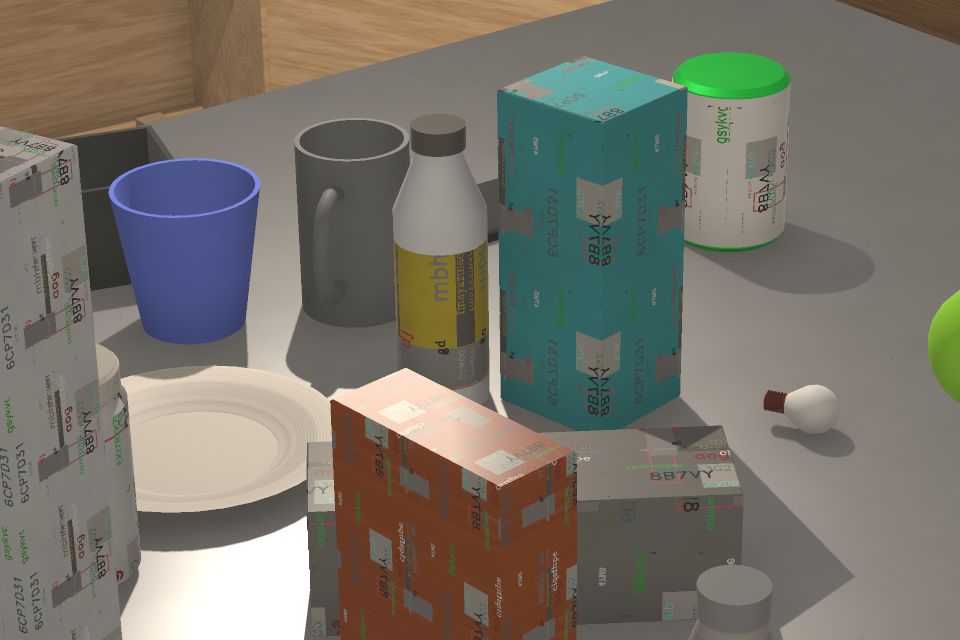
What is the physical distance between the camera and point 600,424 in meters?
1.360

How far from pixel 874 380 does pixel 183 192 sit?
428mm

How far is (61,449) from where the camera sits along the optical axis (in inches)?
40.95

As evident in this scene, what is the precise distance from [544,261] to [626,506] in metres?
0.213

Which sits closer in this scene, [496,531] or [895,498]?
[496,531]

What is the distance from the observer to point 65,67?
8.124ft

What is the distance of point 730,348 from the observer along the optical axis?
1463 mm

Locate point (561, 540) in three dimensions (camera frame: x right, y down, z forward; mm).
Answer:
(32, 88, 994)

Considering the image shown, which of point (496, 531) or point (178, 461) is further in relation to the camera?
point (178, 461)

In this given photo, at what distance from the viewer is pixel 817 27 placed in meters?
1.959

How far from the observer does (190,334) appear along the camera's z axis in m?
1.473

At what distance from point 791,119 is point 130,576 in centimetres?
72.9

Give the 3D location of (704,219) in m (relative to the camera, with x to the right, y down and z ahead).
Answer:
(0.141, -0.063, 1.573)

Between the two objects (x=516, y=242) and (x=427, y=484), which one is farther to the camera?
(x=516, y=242)

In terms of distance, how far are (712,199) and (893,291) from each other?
12.8cm

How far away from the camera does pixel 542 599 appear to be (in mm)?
997

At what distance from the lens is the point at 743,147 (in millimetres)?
1548

